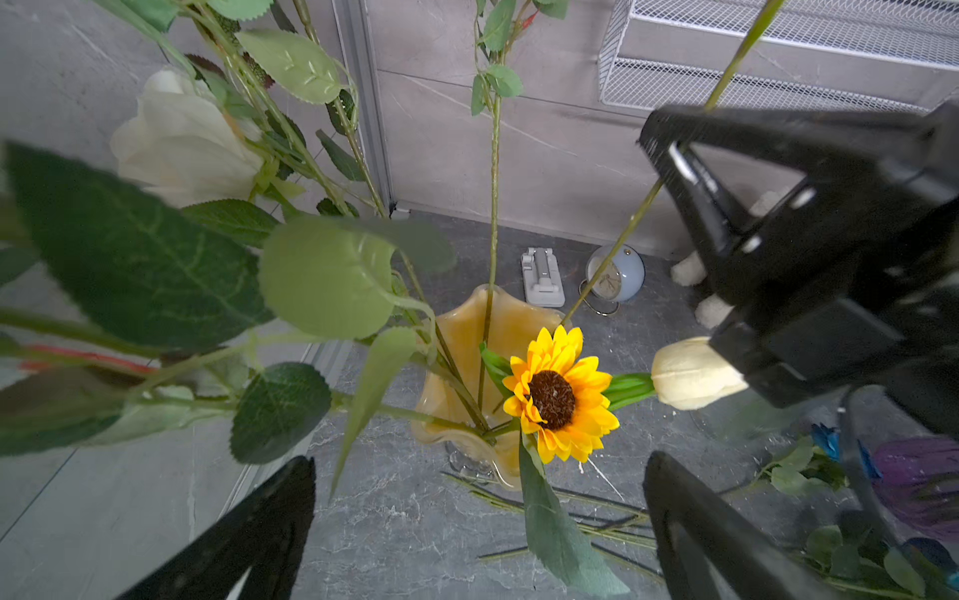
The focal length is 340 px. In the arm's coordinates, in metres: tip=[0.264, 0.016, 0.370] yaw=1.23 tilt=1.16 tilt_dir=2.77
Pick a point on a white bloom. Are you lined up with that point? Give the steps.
White bloom: pixel (181, 151)
Going straight down, the gripper lands at: (454, 554)
Offset right in the image: about -0.140 m
Offset up in the image: about 0.123 m
Image right, in the arm's axes = (cos(yaw), sin(yaw)) = (cos(1.23), sin(1.23)) = (0.334, 0.942)
Image up, in the arm's axes = (-sin(yaw), cos(yaw)) = (-0.942, 0.334)
Move = offset right * image right + offset up * image up = -0.140 * (0.334, 0.942) + 0.123 * (-0.942, 0.334) = (-0.163, -0.091) m
New position = tip + move = (0.264, 0.016) + (-0.163, -0.091) = (0.101, -0.075) m
Distance to move = sqrt((-0.163)^2 + (-0.091)^2) = 0.187 m
Lined up (within 0.02 m)? 0.187 >= 0.02, so no
